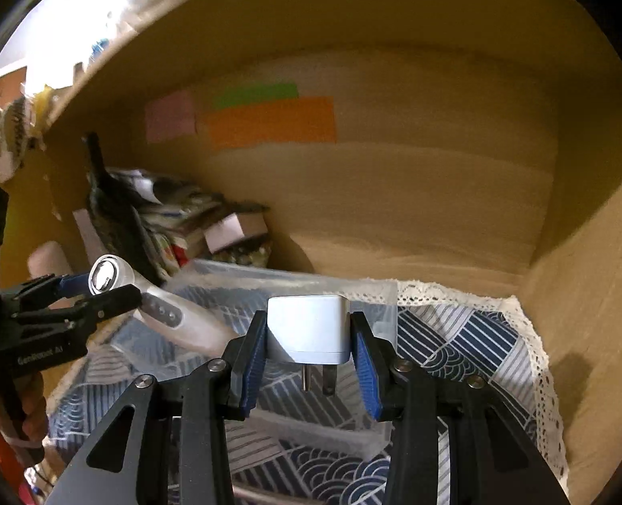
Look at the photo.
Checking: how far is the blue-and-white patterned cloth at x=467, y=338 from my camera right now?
24.6 centimeters
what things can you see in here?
there's a white plug adapter, a white handheld device, a clear plastic bin, a patterned cloth with lace trim, a dark bottle and some colored paper pieces on the wood.
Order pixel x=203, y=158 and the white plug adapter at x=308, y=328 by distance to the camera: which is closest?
The white plug adapter at x=308, y=328
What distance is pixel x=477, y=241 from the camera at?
29.5 centimeters
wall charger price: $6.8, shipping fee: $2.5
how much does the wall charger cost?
the wall charger costs $6.8.
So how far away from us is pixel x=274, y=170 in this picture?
35.3 centimeters
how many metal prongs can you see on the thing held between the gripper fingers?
there are two prongs.
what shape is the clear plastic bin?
rectangular with rounded corners
